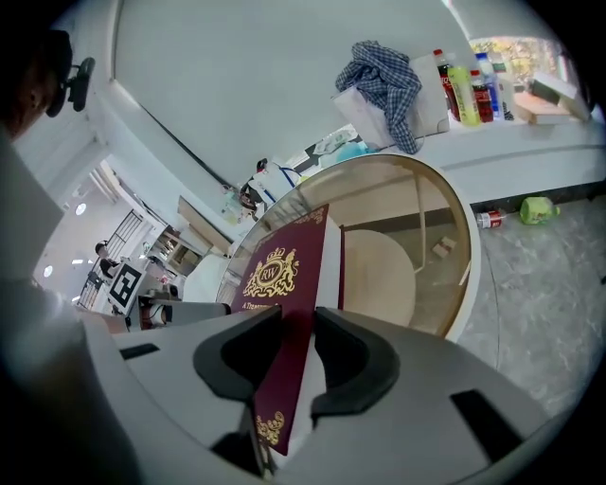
What's the as-the-crow-flies distance from the point at column 175, row 205 to the point at column 182, row 211 (cm)? 12 centimeters
If you measured from the camera, how much farther would the point at column 182, row 211 be than the point at column 401, row 157 (cm)? 132 centimeters
ok so the point at column 175, row 205 and the point at column 239, row 219, which one is further away from the camera in this shot The point at column 175, row 205
